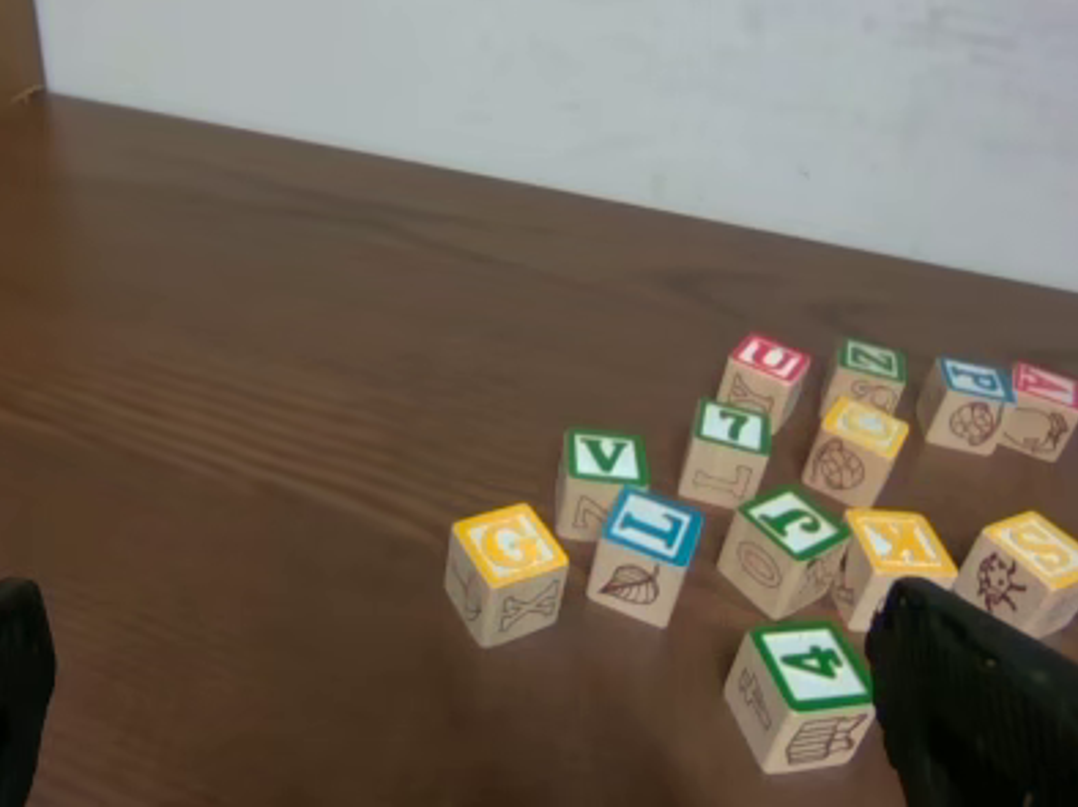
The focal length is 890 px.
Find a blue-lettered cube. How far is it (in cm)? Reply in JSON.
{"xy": [652, 529], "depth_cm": 30.4}
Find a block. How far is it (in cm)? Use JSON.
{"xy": [507, 575], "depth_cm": 28.2}
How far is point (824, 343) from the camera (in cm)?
48.1
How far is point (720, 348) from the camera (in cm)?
46.6
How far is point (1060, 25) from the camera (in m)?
0.50
